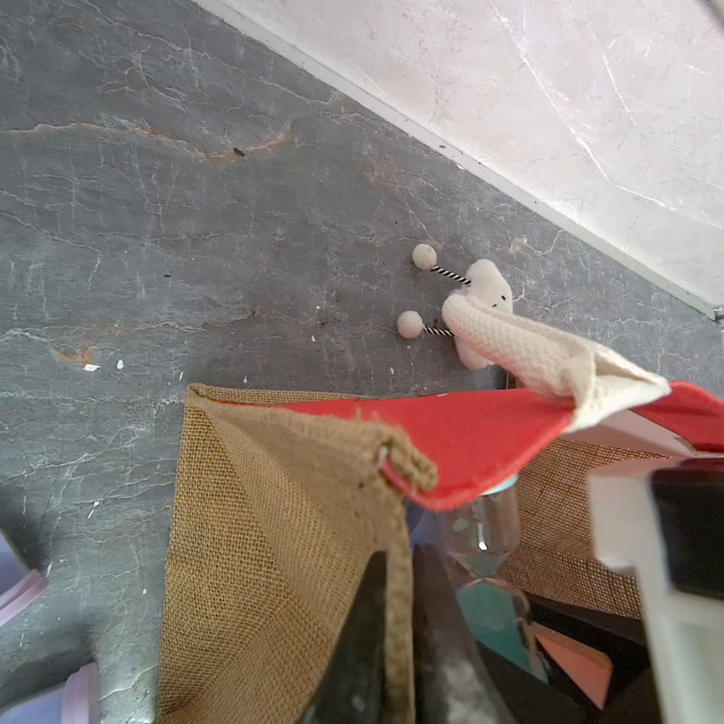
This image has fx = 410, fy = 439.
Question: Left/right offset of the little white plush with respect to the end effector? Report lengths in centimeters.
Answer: Maybe 7.2 cm to the right.

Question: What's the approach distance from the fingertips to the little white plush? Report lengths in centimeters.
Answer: That'd be 28.6 cm.

